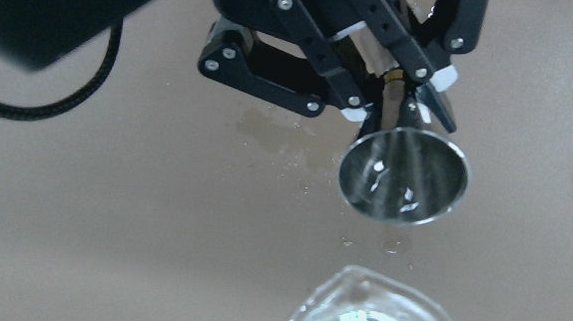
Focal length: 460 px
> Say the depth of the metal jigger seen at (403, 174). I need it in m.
approx. 0.179 m
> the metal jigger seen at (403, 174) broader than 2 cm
yep
